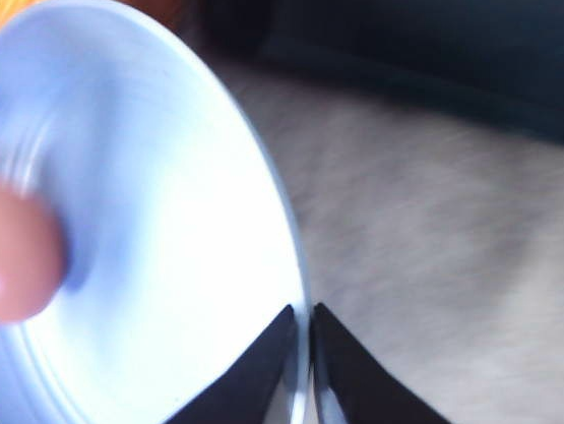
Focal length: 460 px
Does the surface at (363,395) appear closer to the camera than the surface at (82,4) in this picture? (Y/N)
Y
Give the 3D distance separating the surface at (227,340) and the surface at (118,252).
roughly 5.7 centimeters
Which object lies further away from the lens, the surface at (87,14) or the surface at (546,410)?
the surface at (546,410)
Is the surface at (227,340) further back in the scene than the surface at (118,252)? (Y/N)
N
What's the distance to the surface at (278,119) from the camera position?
roughly 23.5 centimeters
